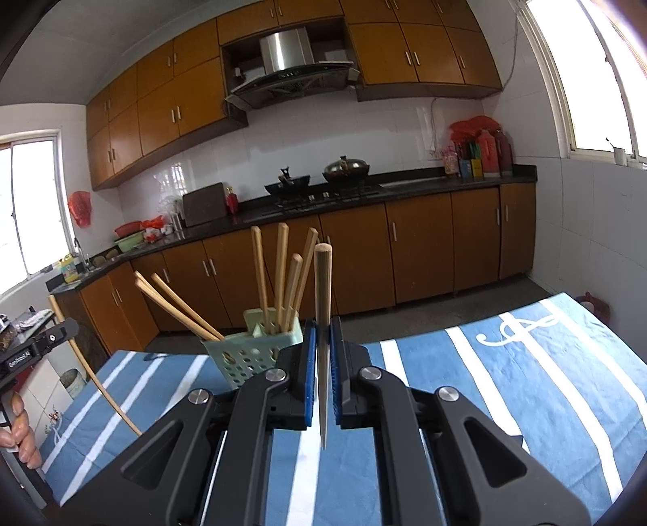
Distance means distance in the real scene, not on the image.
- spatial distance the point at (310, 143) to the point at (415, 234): 3.4 ft.
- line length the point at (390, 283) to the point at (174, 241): 4.7 ft.
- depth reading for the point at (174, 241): 4.8 ft.
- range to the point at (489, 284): 5.1 ft.
